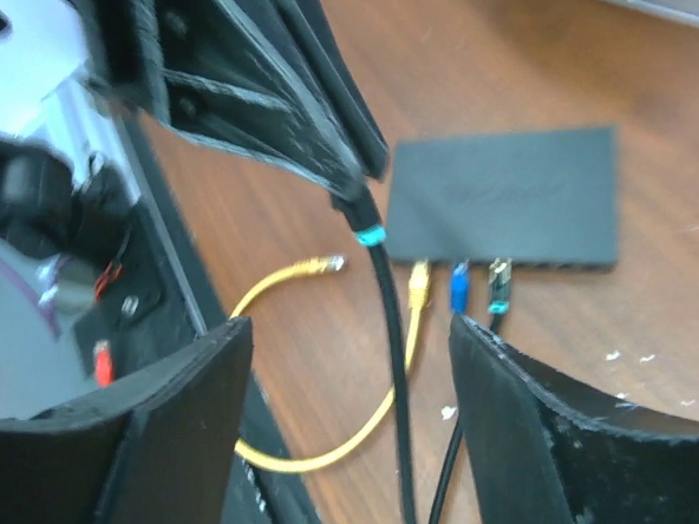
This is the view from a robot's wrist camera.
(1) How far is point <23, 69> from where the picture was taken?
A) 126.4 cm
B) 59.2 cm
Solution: B
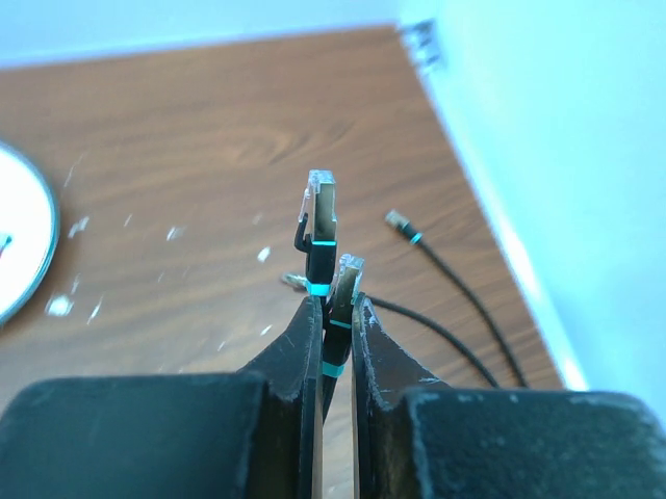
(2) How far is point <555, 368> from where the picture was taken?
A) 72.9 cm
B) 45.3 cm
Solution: B
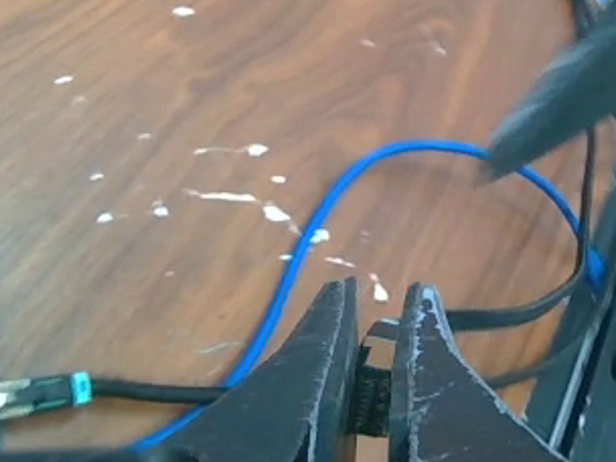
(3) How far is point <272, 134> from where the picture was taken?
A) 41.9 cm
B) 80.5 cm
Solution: A
